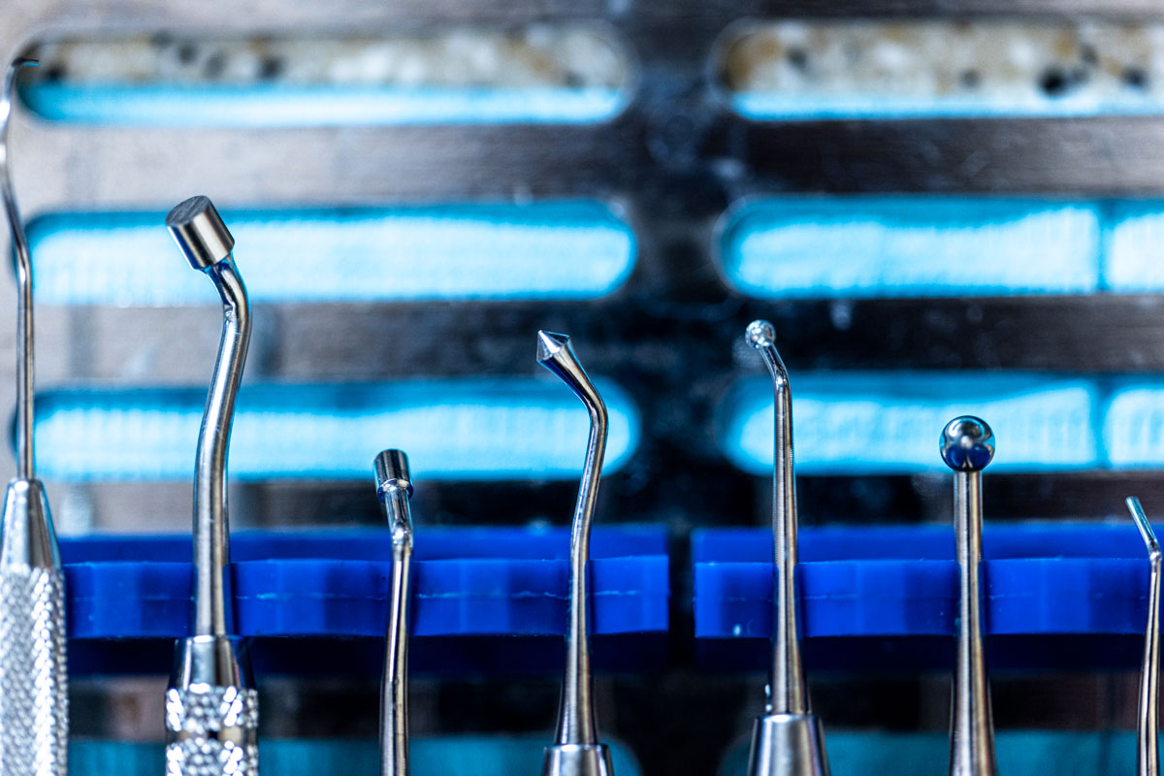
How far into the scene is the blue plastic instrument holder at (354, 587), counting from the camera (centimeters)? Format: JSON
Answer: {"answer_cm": 15.4}
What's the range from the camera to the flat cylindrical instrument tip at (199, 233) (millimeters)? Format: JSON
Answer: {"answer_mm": 146}
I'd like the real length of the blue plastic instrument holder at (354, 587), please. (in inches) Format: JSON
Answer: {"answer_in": 2.1}
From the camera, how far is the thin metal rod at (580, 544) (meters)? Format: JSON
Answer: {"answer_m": 0.153}
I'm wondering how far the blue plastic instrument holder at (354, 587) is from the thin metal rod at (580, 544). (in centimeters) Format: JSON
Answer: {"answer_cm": 2.1}
